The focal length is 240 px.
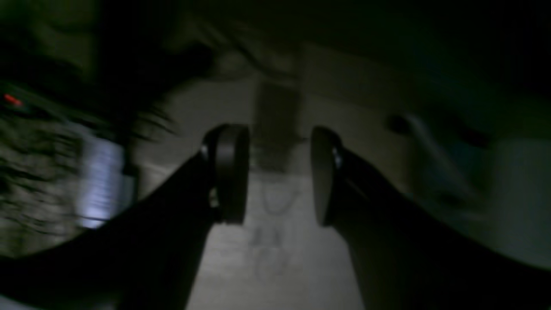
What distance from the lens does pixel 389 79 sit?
0.240 metres
